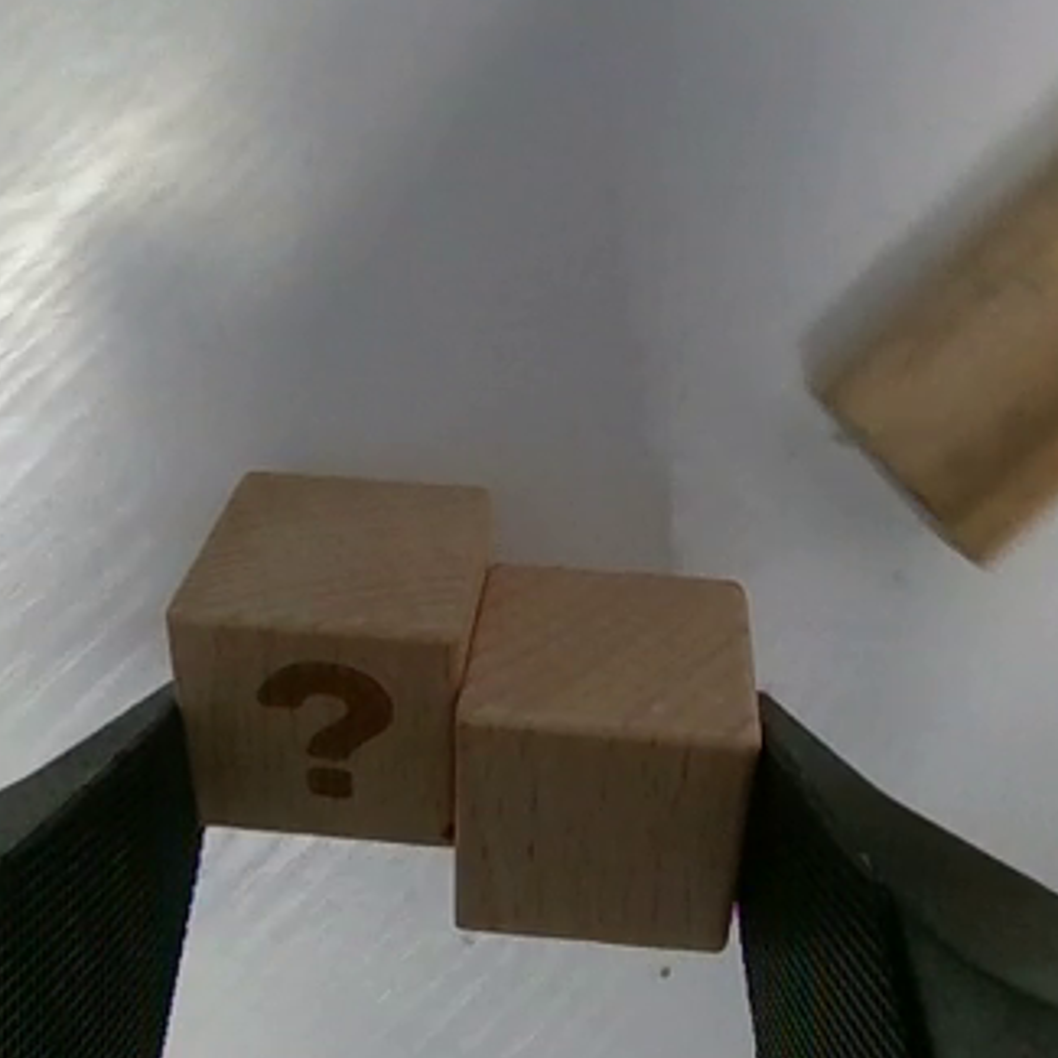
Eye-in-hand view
Which way would a fan aimed from the question-mark cube located at (320, 613) at the plain cube located at (610, 708) push the air, right or left as seen by the camera? right
When passing the question-mark cube located at (320, 613) over to the plain cube located at (610, 708), does the object travel leftward in the photo? no
